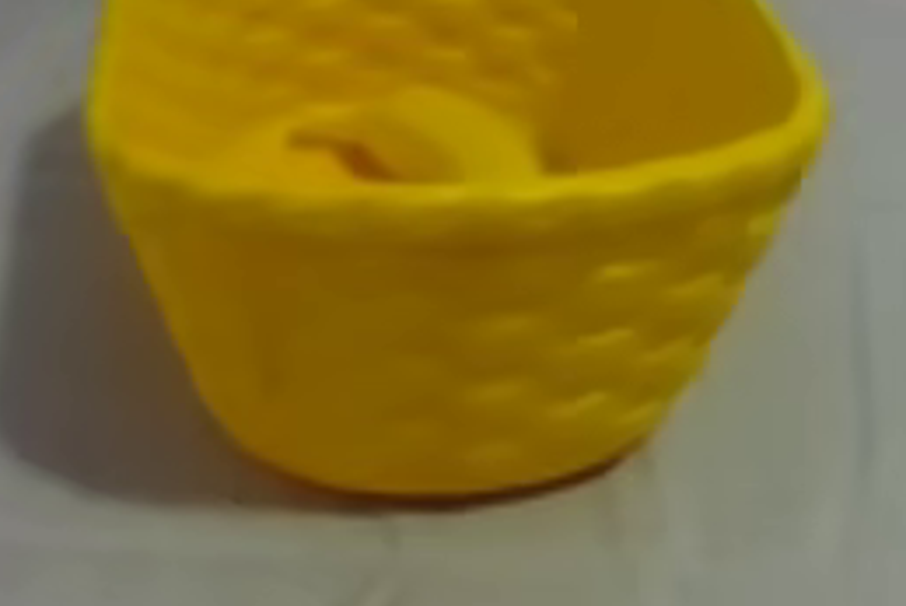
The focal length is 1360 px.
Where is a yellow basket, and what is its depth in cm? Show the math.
Position in the image: (442, 334)
Edges: (87, 110), (774, 225)
Size in pixels = √((774 - 87)² + (225 - 110)²) = 697 px
Real size ≈ 17.6 cm
Depth = focal length · real size / size in pixels = 1360 · 17.6 / 697 = 34.3 cm
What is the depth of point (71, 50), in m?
0.578
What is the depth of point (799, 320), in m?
0.475
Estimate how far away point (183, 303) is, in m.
0.329
